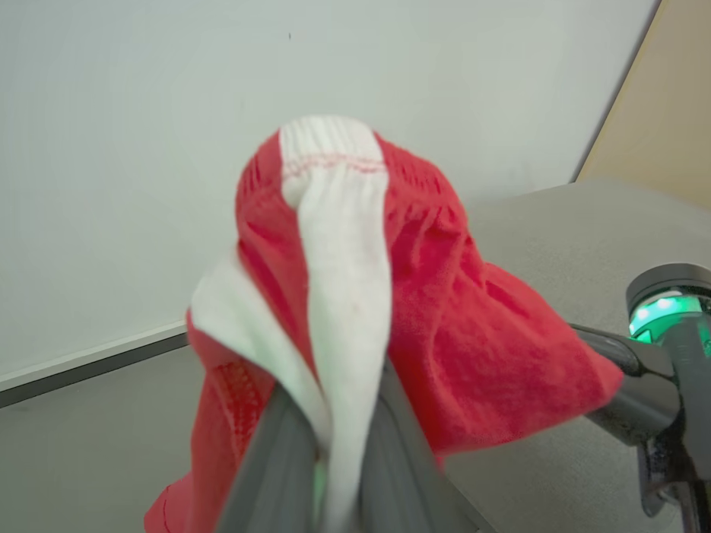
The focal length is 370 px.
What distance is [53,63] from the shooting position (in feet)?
1.431

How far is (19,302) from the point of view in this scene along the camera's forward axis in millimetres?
529

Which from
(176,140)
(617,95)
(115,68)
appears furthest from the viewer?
(617,95)

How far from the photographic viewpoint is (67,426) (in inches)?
23.33

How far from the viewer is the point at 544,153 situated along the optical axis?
53.05 inches

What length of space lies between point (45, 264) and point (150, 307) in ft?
0.633

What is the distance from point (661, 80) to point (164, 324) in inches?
61.54

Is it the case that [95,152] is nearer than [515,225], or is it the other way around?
[95,152]

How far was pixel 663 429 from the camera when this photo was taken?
0.461 ft

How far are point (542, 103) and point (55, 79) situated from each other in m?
1.218

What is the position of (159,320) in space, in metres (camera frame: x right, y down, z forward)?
(-0.390, 0.108, 0.708)

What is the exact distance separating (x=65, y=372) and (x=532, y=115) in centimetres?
135.9

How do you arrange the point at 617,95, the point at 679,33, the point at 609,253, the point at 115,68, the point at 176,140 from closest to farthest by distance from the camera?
1. the point at 115,68
2. the point at 176,140
3. the point at 609,253
4. the point at 679,33
5. the point at 617,95

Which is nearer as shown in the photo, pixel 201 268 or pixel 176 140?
pixel 176 140

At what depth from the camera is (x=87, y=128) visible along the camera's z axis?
0.491 m

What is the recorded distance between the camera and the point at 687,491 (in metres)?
0.126

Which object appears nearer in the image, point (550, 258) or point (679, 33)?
point (550, 258)

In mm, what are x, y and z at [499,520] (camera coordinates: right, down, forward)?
(190, 333, 474)

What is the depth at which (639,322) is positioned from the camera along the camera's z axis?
194 mm

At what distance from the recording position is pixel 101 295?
24.03 inches

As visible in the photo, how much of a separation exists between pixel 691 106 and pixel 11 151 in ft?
5.351

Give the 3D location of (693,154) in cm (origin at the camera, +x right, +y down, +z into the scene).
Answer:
(101.4, -33.5, 115.5)

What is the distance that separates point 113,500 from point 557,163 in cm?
163.5
